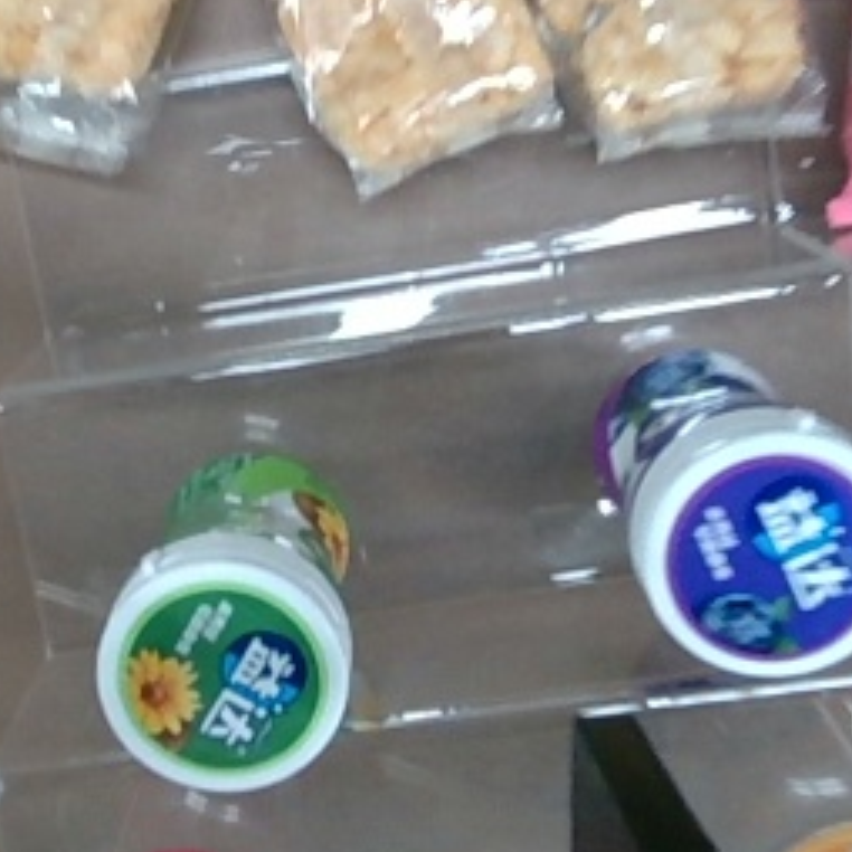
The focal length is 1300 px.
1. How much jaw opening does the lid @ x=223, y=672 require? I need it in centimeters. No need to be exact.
5 cm
